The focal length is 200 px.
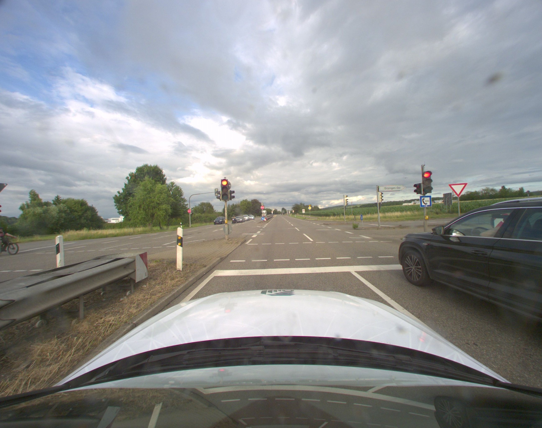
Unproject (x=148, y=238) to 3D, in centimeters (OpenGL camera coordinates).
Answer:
(-1094, -225, -1762)

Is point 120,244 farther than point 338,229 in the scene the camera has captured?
No

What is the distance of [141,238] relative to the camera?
18.5 meters

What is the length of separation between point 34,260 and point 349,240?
51.1 feet

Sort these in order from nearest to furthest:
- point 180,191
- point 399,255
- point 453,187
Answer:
1. point 399,255
2. point 453,187
3. point 180,191

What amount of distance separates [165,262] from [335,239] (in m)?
8.76

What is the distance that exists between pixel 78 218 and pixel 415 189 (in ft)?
352

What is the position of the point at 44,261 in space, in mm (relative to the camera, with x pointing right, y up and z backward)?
(-10269, -2120, -9020)

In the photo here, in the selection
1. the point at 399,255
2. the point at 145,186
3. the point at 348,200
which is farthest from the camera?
the point at 145,186

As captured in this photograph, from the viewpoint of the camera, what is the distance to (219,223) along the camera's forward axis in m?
41.5

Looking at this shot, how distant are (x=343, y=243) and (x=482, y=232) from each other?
24.0 feet

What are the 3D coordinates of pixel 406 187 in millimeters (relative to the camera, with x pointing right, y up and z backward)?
(11898, 2248, -18346)

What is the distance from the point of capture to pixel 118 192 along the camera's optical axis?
34437 millimetres

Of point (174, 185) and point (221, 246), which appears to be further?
point (174, 185)

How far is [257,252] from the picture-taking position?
8.14 meters

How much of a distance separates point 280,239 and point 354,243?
165 inches

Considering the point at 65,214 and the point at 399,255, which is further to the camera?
the point at 65,214

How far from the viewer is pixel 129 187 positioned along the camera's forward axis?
34.2 m

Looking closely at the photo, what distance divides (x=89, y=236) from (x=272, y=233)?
22.9 meters

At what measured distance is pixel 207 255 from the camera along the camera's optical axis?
7.32m

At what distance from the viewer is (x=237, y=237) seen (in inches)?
544

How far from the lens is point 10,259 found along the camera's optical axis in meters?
10.7

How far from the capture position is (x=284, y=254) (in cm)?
766
